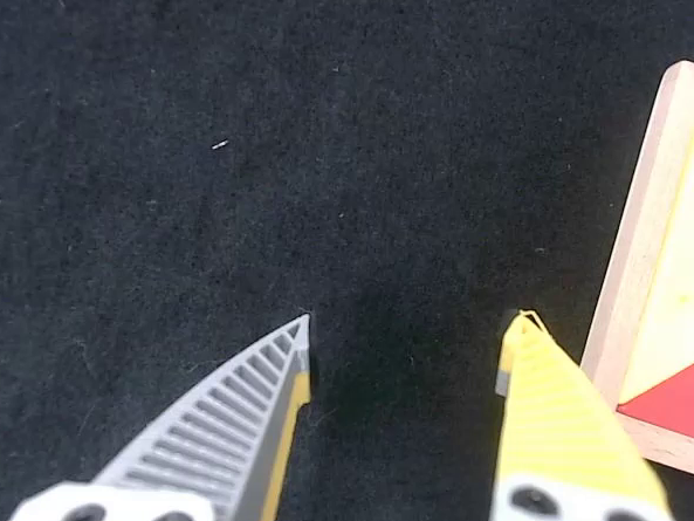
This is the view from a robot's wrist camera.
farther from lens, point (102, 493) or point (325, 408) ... point (325, 408)
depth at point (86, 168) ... 6 inches
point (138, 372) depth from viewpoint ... 6 inches
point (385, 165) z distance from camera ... 6 inches
